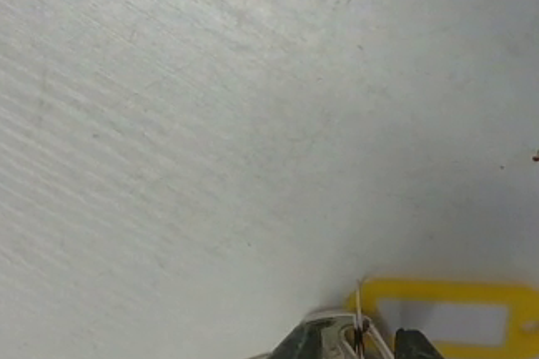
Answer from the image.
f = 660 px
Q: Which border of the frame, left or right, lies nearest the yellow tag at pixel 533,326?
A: right
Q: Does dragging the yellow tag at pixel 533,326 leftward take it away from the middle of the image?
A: no
